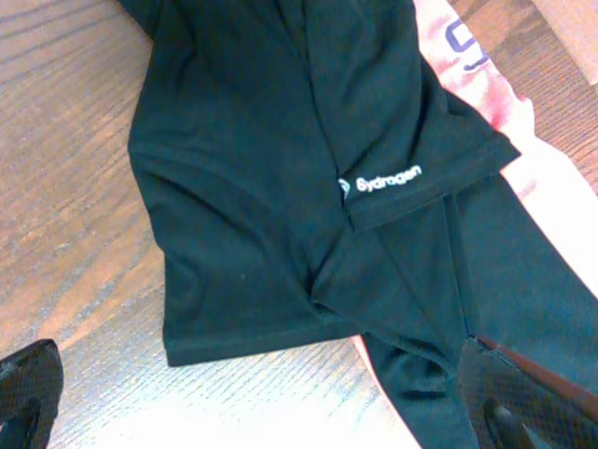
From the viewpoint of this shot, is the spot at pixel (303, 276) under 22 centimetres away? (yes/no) No
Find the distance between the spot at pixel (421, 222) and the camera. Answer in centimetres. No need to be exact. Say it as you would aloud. Thirty-two centimetres
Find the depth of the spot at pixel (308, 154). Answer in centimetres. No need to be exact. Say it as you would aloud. Thirty-one centimetres
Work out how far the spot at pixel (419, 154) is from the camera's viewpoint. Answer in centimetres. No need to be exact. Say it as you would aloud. Thirty-two centimetres
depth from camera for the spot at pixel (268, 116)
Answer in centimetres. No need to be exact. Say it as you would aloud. Thirty-one centimetres
